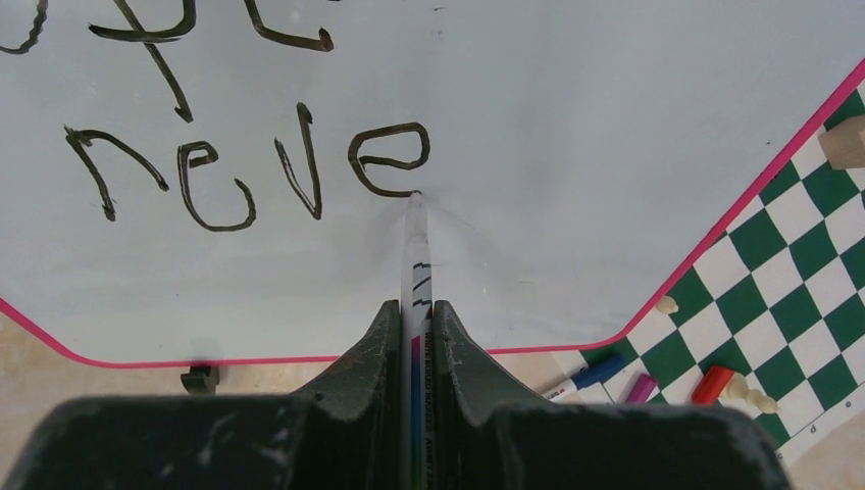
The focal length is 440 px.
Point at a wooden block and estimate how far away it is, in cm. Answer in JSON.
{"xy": [842, 140], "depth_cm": 32.8}
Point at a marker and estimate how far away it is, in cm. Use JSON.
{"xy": [596, 373], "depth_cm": 32.8}
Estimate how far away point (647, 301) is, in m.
0.264
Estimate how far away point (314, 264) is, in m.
0.208
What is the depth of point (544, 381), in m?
0.334
